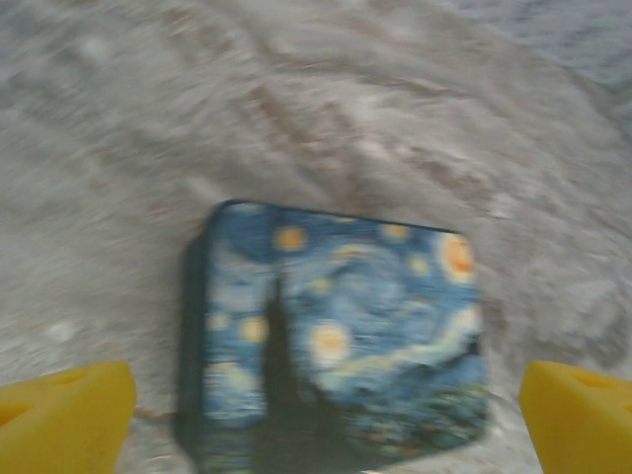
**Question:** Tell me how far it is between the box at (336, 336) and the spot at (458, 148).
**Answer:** The spot at (458, 148) lies at a distance from the box at (336, 336) of about 28.6 centimetres.

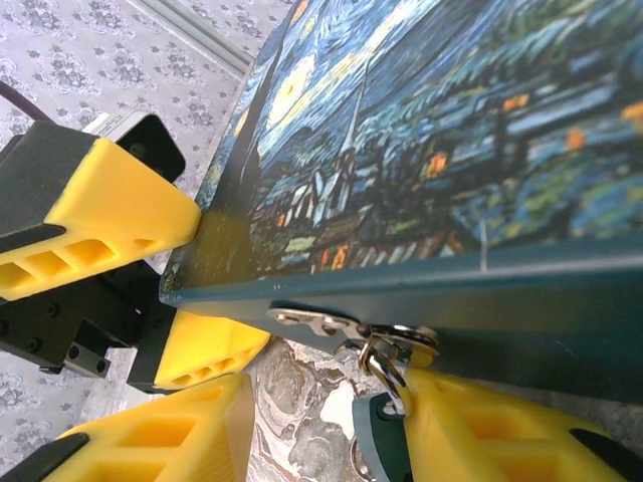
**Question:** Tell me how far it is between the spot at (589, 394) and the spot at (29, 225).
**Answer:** The spot at (29, 225) lies at a distance from the spot at (589, 394) of about 14.0 centimetres.

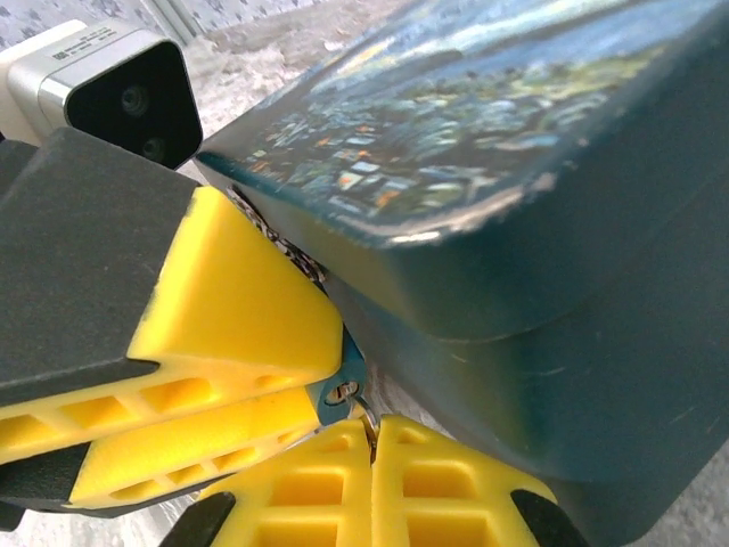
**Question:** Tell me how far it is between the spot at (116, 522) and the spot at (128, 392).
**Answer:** The spot at (128, 392) lies at a distance from the spot at (116, 522) of about 16.5 centimetres.

